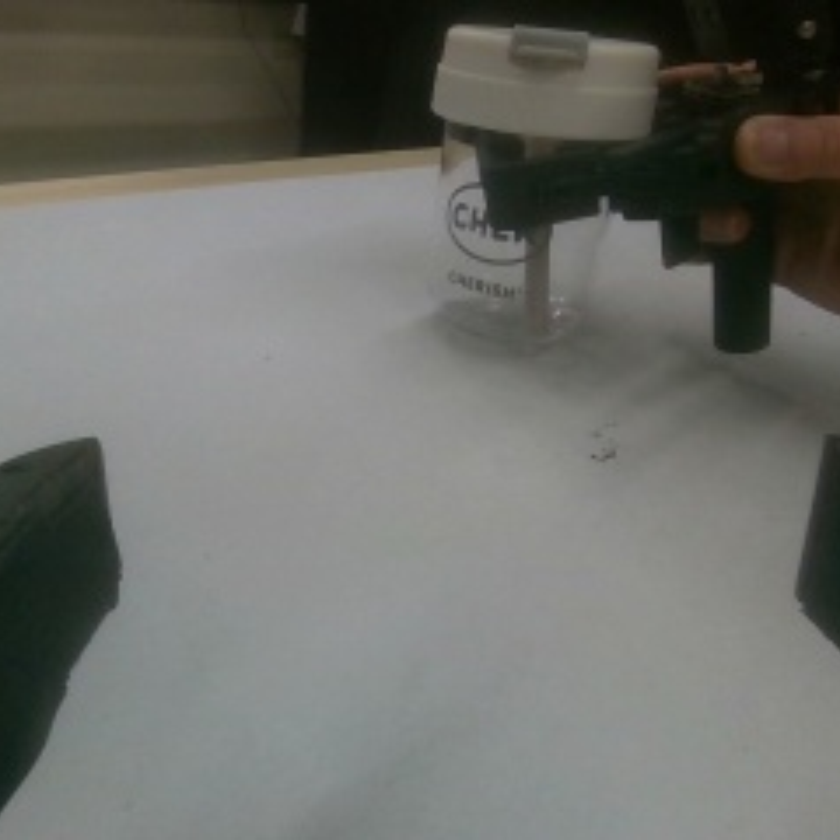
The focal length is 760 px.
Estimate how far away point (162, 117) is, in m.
1.708
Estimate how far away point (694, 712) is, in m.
0.182
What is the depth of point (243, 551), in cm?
20.6
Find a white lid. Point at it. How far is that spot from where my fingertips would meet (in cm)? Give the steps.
Where the fingertips would meet: pixel (446, 471), depth ≈ 11.4 cm
White lid: pixel (537, 82), depth ≈ 26.1 cm
Forward = object depth − fingertip depth = 26.1 − 11.4 = 14.7 cm
Right of the fingertips ≈ 4.4 cm
Down from the fingertips ≈ -12.4 cm
Total distance = √(forward² + right² + down²) = √(14.7² + 4.4² + (-12.4)²) = 19.7 cm
